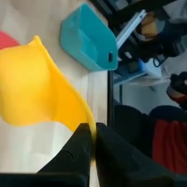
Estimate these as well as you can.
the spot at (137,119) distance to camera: 95.0 cm
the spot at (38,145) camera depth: 32.9 cm
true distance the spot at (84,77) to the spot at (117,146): 41.4 cm
